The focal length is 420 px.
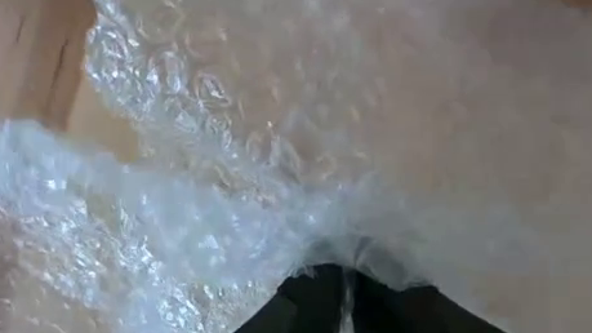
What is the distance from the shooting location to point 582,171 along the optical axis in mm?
218

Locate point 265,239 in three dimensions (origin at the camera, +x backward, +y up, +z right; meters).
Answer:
(-0.199, -0.035, -0.015)

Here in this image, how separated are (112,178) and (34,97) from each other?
0.159 ft

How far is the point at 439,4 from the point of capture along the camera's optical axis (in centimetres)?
21.4

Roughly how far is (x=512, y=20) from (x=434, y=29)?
0.043 m

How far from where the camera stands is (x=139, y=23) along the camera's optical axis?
0.640 feet

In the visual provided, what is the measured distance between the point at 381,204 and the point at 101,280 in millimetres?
136

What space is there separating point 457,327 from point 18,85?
203 millimetres

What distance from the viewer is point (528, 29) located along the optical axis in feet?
0.711

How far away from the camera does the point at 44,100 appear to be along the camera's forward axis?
189 millimetres

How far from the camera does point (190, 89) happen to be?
0.651 feet

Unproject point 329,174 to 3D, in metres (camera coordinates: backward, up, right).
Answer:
(-0.205, -0.004, 0.017)

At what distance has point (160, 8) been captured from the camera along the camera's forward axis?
19.7cm

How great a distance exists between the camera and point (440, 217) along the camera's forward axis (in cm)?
21.1

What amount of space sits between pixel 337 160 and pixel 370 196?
0.081 ft

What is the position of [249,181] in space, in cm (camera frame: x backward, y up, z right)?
(-20.1, -0.7, -2.2)

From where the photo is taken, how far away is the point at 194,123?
0.199 m
